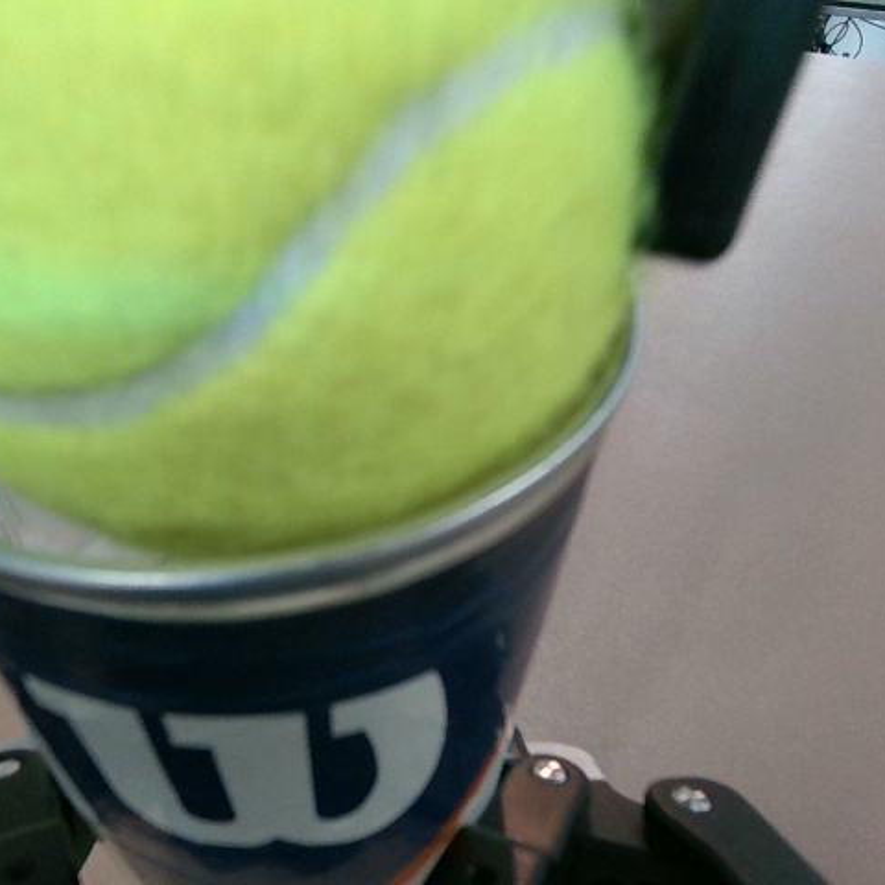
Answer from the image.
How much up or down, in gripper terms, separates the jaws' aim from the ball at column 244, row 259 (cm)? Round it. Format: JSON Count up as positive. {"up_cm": 9}
